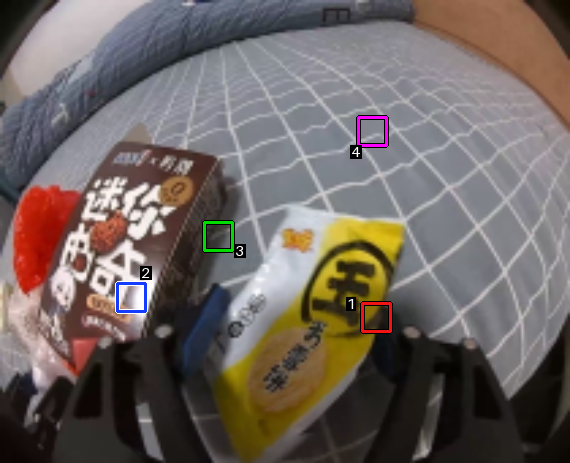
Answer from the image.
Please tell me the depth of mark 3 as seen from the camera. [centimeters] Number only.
14.0
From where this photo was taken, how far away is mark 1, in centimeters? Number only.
7.9
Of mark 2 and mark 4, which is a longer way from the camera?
mark 4
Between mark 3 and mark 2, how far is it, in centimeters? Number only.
7.2
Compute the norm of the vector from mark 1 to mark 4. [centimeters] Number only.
15.8
